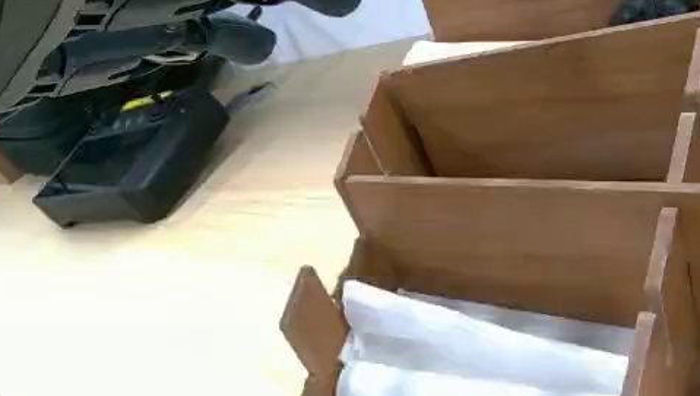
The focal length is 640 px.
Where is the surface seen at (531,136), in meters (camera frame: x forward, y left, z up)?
(0.209, -0.059, 0.020)

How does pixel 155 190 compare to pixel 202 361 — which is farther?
pixel 155 190

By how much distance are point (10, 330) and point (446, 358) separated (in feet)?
1.339

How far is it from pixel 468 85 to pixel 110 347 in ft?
0.961

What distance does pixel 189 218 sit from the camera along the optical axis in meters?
0.503

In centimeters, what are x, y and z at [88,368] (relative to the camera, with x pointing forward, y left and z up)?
(38.1, 16.1, -10.5)

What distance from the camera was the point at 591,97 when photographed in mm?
189

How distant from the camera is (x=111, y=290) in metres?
0.458

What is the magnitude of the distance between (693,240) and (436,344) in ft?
0.248

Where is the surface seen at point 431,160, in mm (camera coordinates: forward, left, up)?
(237, -30, 14)

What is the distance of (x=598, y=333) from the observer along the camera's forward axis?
0.180 m

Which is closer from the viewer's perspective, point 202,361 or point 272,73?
point 202,361

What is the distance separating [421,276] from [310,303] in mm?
41

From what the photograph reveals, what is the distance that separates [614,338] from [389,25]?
519mm

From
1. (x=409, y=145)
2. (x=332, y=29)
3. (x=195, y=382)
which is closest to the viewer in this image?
(x=409, y=145)

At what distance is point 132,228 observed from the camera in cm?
53.6

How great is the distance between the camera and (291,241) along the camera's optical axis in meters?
0.408

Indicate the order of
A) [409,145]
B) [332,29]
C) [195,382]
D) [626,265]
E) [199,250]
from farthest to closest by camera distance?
1. [332,29]
2. [199,250]
3. [195,382]
4. [409,145]
5. [626,265]

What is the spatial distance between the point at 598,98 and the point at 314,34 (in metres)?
0.548

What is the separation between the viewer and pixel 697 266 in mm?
150

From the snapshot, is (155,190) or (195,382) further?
(155,190)

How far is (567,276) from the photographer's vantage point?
6.99 inches

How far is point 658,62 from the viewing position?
6.80 inches
